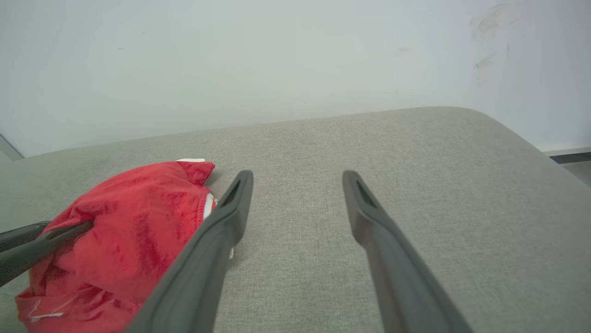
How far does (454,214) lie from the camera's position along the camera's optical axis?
0.227 metres

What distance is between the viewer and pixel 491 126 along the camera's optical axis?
1.165ft

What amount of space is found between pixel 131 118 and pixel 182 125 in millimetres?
140

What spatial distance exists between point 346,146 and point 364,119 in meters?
0.105

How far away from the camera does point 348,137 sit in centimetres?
35.8

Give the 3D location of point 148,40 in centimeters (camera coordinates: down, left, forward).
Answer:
(-28.2, 33.1, 50.1)

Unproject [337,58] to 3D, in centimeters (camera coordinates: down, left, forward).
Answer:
(-24.4, -9.9, 52.2)

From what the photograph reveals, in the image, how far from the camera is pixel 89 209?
0.182m

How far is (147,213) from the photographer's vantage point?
183 millimetres

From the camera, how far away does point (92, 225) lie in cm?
18.2

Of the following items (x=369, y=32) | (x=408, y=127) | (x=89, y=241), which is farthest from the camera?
(x=369, y=32)

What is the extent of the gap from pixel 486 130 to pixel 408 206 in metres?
0.230

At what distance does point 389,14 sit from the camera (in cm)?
46.9

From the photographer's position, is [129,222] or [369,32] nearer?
[129,222]

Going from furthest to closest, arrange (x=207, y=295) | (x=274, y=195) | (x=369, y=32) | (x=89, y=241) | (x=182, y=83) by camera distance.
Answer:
1. (x=182, y=83)
2. (x=369, y=32)
3. (x=274, y=195)
4. (x=89, y=241)
5. (x=207, y=295)

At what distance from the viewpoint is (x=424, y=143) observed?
325 mm

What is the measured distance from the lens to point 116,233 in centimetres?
17.6

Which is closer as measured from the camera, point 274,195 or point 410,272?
point 410,272

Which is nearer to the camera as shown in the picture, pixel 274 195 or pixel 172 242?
pixel 172 242

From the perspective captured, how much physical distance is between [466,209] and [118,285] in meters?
0.321

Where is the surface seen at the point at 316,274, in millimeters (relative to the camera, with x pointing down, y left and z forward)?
(96, -19, 196)

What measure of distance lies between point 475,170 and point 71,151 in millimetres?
750

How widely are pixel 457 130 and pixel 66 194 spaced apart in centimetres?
60.9
